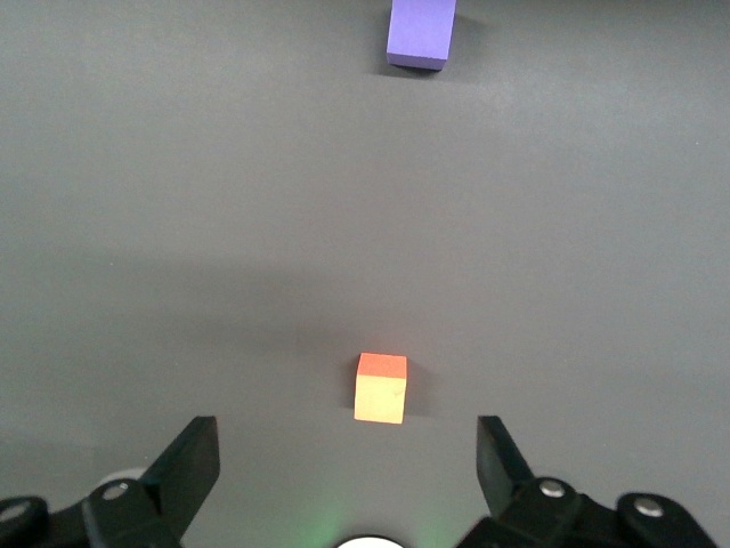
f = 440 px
- How far is it from the spot at pixel (627, 458) over to the purple block near (422, 32), in cm? Just the number.
= 59.6
- How far is it from the spot at pixel (553, 273) over to the orange block near (381, 388), in cm? Just the number.
= 25.2
- How far is it from the spot at pixel (151, 524) over to the spot at pixel (34, 148), in cm? Just the number.
= 62.7
- How far is it from the spot at pixel (615, 327) over to the spot at pixel (549, 74), in cm? Just the number.
= 31.4
- Could you estimate how far the purple block near (422, 32) is from the camera, in cm? Just the number.
= 42.8
- How far off is the orange block near (381, 388) from whoever took this picture, in cm? Just the number.
= 52.9
